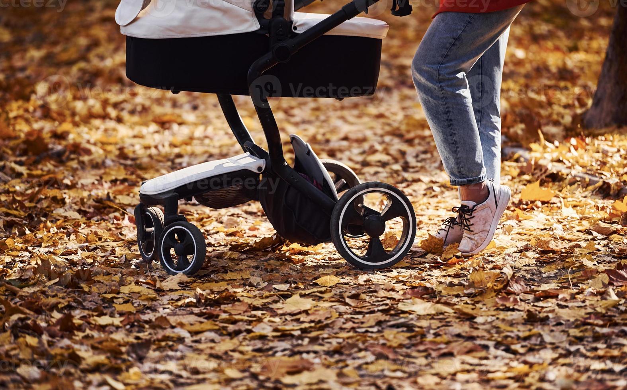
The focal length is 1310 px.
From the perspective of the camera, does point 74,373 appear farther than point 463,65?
No

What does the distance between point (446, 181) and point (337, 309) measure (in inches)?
146

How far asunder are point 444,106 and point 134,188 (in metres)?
3.37

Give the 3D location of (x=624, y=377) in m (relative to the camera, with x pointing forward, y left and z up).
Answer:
(3.56, -0.84, -0.50)

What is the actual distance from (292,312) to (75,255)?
60.4 inches

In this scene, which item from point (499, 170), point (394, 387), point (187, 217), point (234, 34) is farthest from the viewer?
point (187, 217)

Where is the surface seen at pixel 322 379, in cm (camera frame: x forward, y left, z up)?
(367, -2, -52)

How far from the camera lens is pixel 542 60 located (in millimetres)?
14398

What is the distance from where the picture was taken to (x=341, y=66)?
5.16 meters

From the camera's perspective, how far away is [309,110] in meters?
12.3

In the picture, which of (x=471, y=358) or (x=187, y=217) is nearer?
(x=471, y=358)

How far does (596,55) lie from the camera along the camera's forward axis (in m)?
14.7

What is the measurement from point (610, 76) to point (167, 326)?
17.7 feet

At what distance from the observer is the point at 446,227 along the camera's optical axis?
581cm

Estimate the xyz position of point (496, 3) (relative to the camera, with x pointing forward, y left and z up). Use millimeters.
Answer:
(4812, -669, 701)

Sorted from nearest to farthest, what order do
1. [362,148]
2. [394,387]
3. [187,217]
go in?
1. [394,387]
2. [187,217]
3. [362,148]

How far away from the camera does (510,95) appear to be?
38.3 feet

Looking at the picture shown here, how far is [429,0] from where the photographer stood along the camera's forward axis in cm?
1902

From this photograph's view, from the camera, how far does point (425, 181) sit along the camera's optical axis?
827 centimetres

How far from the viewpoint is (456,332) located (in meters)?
4.20

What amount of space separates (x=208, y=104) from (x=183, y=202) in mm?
4960

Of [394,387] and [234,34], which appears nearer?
[394,387]

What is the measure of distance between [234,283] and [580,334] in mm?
1576
